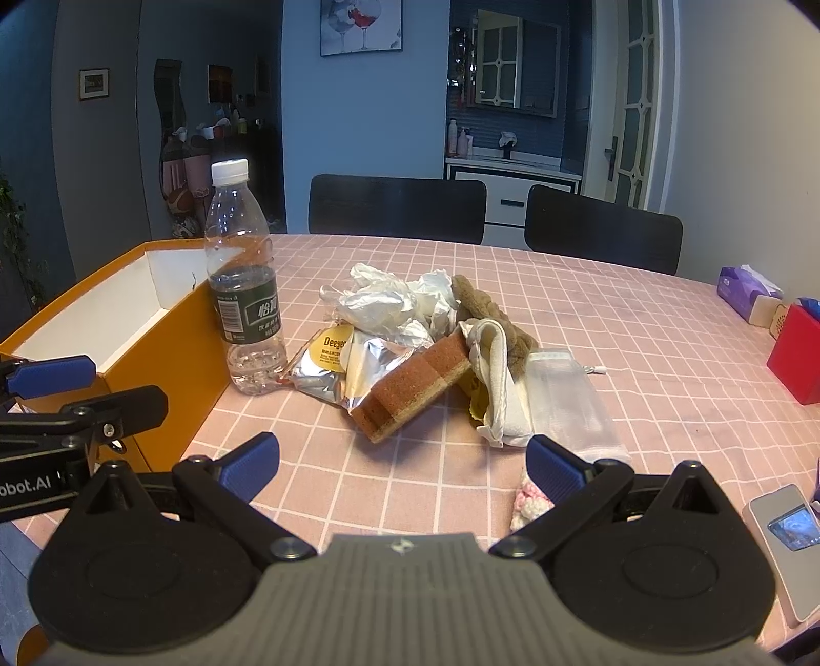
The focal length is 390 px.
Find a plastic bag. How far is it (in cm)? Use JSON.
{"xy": [414, 313], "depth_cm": 37.5}
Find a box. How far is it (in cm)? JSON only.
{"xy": [143, 317], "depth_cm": 50.5}
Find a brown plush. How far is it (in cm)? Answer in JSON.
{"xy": [476, 304], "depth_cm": 40.1}
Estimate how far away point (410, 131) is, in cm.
180.1
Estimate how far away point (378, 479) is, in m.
0.302
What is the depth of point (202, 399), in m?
0.342
